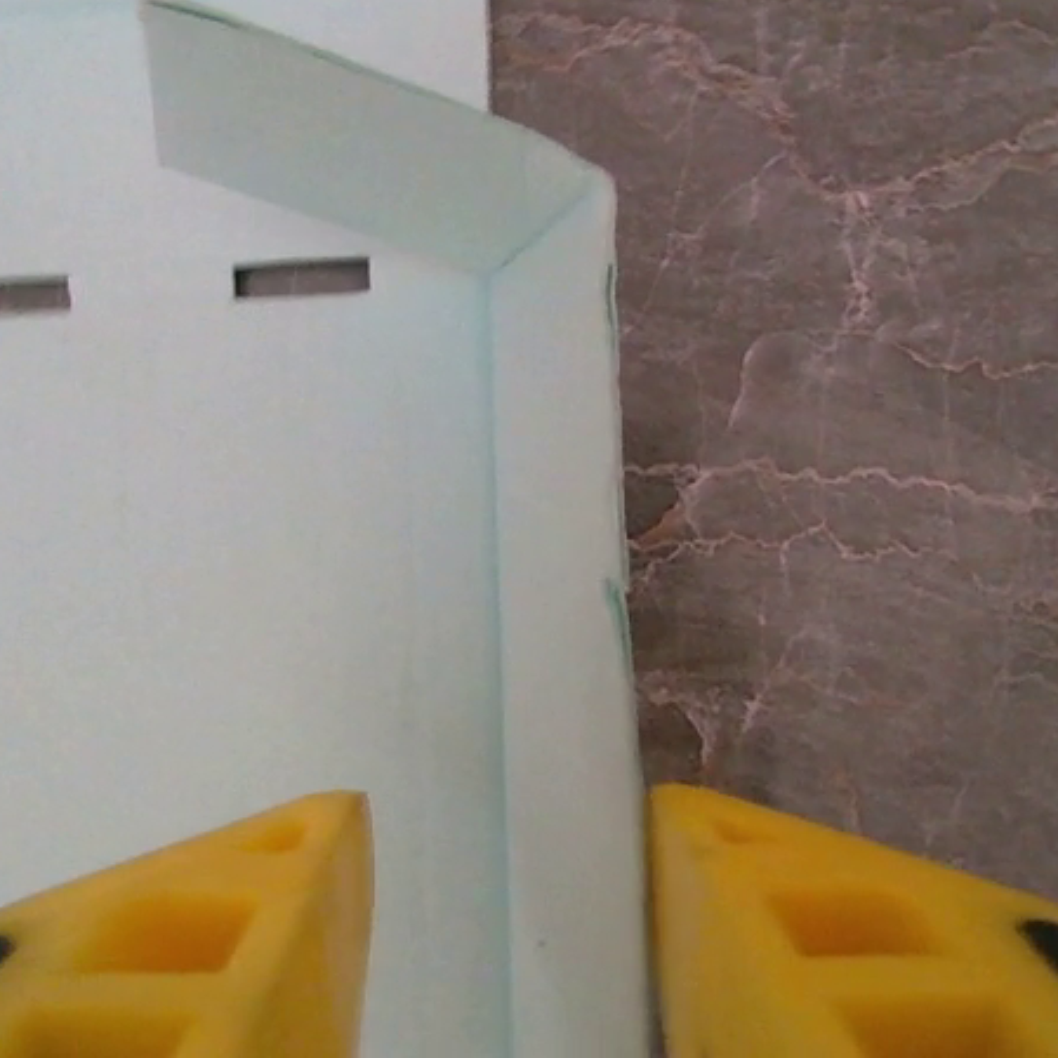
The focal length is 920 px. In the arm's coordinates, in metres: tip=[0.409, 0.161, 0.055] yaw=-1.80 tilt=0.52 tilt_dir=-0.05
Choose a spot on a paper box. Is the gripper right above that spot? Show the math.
Paper box: at (180, 455)
Spot straight below the gripper: (527, 760)
Gap right in the picture ~ -0.051 m
Gap up in the picture ~ 0.042 m
Picture right, in the arm's axes = (cos(yaw), sin(yaw)) = (cos(-1.80), sin(-1.80)) = (-0.227, -0.974)
Picture up, in the arm's axes = (-sin(yaw), cos(yaw)) = (0.974, -0.227)
Move = gap right * picture right + gap up * picture up = -0.051 * (-0.227, -0.974) + 0.042 * (0.974, -0.227) = (0.052, 0.040) m
New position = tip + move = (0.409, 0.161) + (0.052, 0.040) = (0.461, 0.201) m
Distance to move = sqrt(0.052**2 + 0.040**2) = 0.066 m
Lined up (within 0.02 m)? 0.066 >= 0.02, so no
